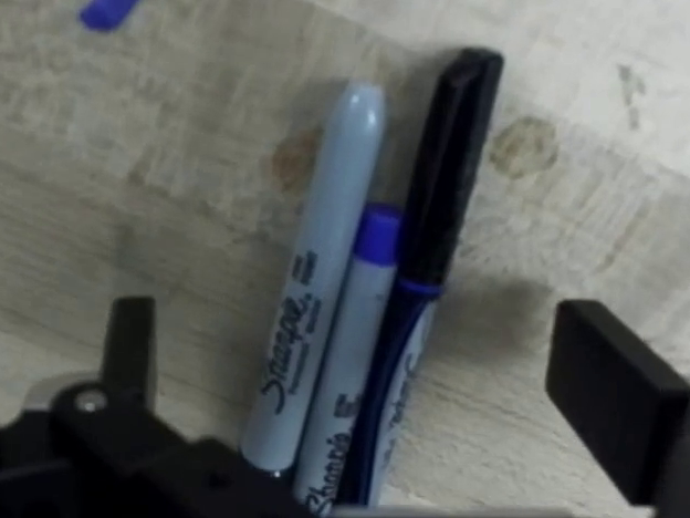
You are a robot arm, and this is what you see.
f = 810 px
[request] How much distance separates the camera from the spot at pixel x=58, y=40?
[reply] 5.8 inches.
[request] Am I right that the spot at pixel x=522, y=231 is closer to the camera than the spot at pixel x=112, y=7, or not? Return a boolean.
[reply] False
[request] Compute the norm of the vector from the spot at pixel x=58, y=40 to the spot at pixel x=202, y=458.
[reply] 3.6 inches.
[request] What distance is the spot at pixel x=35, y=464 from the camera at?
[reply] 4.2 inches.
